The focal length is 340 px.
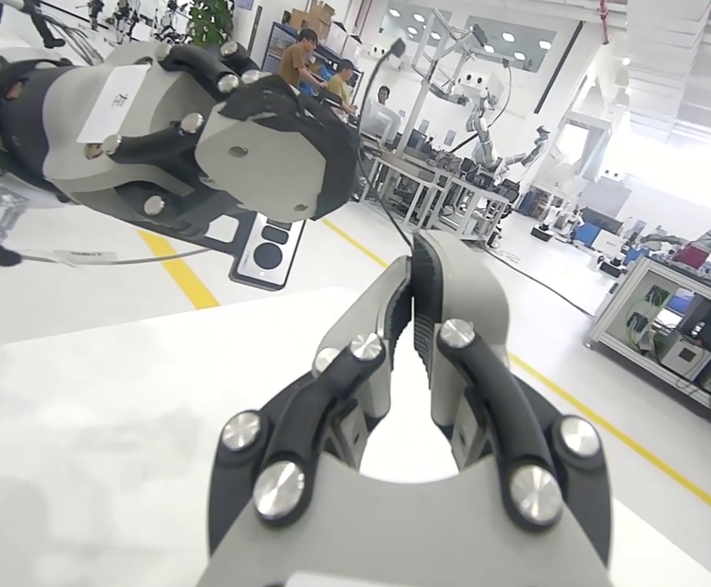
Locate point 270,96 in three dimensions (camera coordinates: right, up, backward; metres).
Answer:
(-0.026, 0.063, -0.105)

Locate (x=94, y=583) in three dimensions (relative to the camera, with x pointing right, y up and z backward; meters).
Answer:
(-0.159, -0.179, -0.267)

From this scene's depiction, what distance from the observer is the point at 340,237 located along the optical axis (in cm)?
305.4

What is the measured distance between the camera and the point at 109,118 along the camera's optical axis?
144 mm

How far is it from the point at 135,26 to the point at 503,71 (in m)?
5.478

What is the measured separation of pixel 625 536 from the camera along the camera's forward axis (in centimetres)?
41.2

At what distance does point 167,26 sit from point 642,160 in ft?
26.047

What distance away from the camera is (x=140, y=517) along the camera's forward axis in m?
0.304

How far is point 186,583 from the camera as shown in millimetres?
279

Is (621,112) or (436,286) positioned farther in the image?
(621,112)

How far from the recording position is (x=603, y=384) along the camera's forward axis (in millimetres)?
2269

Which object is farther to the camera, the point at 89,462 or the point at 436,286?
the point at 89,462

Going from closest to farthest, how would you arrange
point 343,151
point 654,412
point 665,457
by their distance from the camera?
point 343,151, point 665,457, point 654,412

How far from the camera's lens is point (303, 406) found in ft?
0.248

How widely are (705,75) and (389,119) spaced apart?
4.985 metres

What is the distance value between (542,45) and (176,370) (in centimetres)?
728.7

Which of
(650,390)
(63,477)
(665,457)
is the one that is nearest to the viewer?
(63,477)

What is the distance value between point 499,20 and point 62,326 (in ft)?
23.971

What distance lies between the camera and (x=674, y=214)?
4579 mm

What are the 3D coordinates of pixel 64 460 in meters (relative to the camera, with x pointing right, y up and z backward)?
(-0.219, -0.125, -0.323)

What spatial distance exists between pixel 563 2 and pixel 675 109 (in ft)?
8.231

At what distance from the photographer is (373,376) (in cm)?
8.3

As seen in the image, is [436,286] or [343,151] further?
[343,151]
